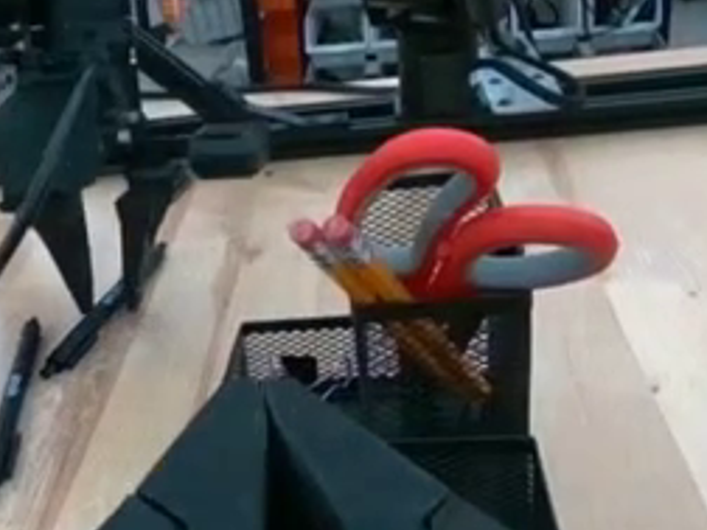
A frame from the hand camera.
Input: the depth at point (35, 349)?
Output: Approximately 17.8 in.
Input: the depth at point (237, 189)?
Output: Approximately 24.7 in.
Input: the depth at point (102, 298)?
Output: Approximately 19.0 in.
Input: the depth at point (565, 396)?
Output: Approximately 15.7 in.
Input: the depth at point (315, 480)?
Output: Approximately 3.1 in.
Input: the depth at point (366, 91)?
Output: Approximately 29.2 in.
